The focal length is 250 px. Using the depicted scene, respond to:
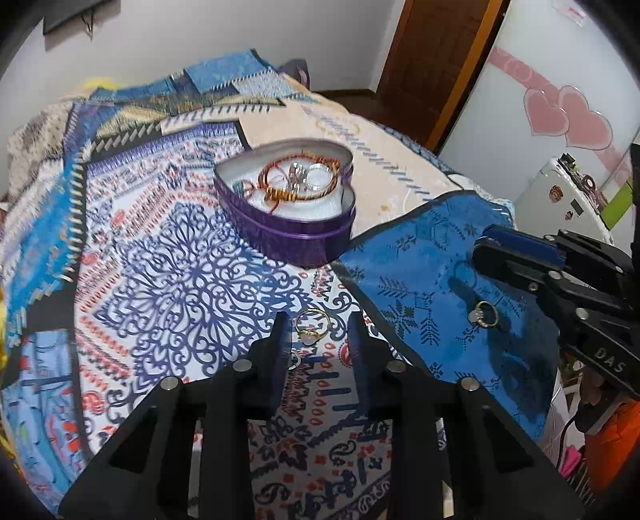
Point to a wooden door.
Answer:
[435, 60]

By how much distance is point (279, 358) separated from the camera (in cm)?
8.8

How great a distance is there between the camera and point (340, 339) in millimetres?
122

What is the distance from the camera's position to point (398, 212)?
179mm

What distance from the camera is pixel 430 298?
0.461 ft

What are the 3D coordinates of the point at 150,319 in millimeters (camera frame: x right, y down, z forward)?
(-93, 34, 108)

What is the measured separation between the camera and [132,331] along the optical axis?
0.101 meters

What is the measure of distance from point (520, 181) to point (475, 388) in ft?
3.693

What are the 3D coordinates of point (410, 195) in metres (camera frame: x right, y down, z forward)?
(0.074, -0.052, 0.189)

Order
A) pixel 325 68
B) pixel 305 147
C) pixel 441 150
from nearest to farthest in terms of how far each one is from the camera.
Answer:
pixel 305 147 → pixel 441 150 → pixel 325 68

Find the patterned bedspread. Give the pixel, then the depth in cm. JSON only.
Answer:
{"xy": [179, 281], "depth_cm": 12.7}

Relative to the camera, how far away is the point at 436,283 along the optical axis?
0.478 feet

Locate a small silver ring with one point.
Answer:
[295,358]

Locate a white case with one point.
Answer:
(561,199)

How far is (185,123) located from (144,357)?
22.3cm

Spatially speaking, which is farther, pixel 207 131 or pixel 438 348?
pixel 207 131

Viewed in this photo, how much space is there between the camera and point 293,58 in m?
1.191

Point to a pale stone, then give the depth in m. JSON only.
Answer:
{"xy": [312, 326], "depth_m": 0.125}

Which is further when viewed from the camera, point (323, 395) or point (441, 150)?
point (441, 150)

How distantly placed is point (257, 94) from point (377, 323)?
55.6cm

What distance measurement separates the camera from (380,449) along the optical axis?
88 mm

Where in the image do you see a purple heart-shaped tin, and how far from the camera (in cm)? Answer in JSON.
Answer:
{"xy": [307, 240], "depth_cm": 12.9}
